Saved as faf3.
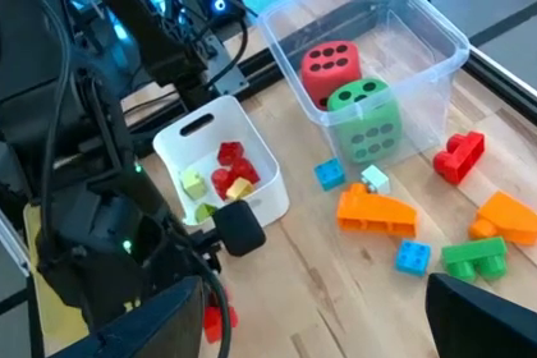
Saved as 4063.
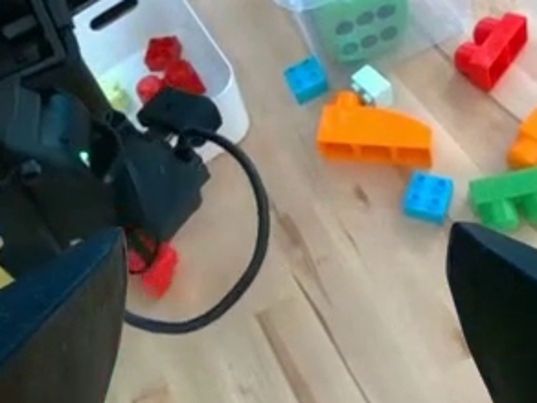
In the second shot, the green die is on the right.
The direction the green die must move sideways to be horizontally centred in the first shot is left.
